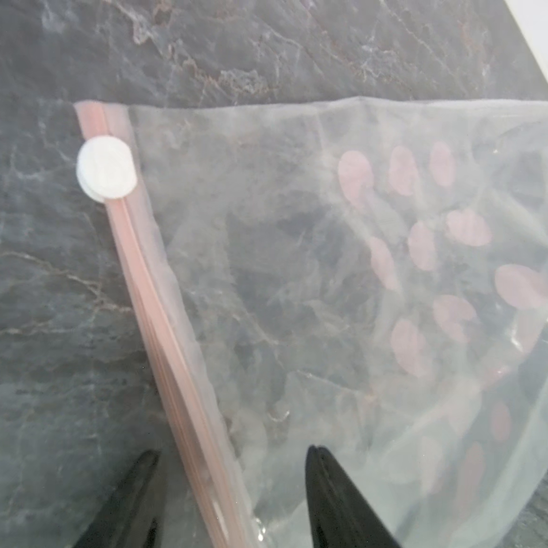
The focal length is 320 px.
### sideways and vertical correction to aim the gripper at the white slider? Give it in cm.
3.9 cm left and 7.4 cm up to line up with the white slider.

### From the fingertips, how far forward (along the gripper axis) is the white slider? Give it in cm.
About 3.4 cm.

